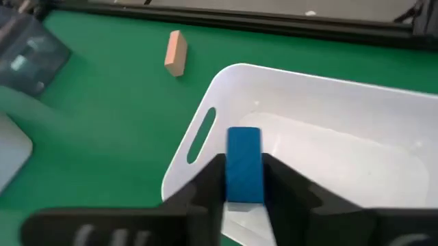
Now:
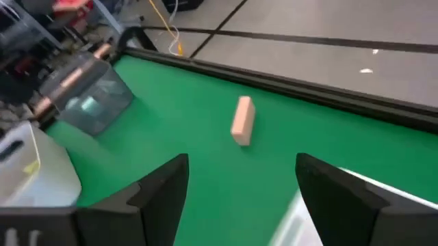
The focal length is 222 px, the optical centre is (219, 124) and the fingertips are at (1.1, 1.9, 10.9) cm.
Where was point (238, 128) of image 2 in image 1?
[170, 59]
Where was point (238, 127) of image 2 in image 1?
[170, 59]
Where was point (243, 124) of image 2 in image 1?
[174, 54]
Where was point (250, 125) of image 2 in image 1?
[183, 56]
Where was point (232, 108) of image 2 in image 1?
[164, 44]
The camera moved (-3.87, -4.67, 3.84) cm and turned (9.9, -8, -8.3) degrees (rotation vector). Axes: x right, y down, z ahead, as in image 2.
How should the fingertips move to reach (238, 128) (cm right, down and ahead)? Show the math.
Same point in image 1: (170, 59)
Lens distortion: small
Corrected for the turn = (170, 59) rotated by (-9.9, 8, 8.3) degrees = (209, 96)
Shift in y = 96 - 128 = -32 px
Pixels from centre = 96 - 124 = -28 px
Depth = (focal length * move down - pixels from centre * move ahead) / shift = (222 * (-4.67) - (-28) * 3.84) / (-32) = (-1036.74 - (-107.52)) / (-32) = -929.22 / (-32) = 29.0 cm
Right of the camera = (x - centre x) * depth / focal length = (238 - 219) * 29.0 / 222 = 2.5 cm
Down from the camera = (y - centre y) * depth / focal length = (128 - 124) * 29.0 / 222 = 0.5 cm
Offset = (right, down, depth) - fingertips = (2.5, 0.5, 29.0) - (1.1, 1.9, 10.9) = (1.4, -1.4, 18.1) cm
Between the fingers? no
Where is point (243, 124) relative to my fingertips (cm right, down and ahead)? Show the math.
Same point in image 1: (174, 54)
Lens distortion: small
Corrected for the turn = (174, 54) rotated by (-9.9, 8, 8.3) degrees = (214, 92)
Shift in y = 92 - 124 = -32 px
Pixels from centre = 92 - 124 = -32 px
Depth = (focal length * move down - pixels from centre * move ahead) / shift = (222 * (-4.67) - (-32) * 3.84) / (-32) = (-1036.74 - (-122.88)) / (-32) = -913.86 / (-32) = 28.6 cm
Right of the camera = (x - centre x) * depth / focal length = (243 - 219) * 28.6 / 222 = 3.1 cm
Down from the camera = (y - centre y) * depth / focal length = (124 - 124) * 28.6 / 222 = 0.0 cm
Offset = (right, down, depth) - fingertips = (3.1, 0.0, 28.6) - (1.1, 1.9, 10.9) = (2.0, -1.9, 17.7) cm
Between the fingers? no
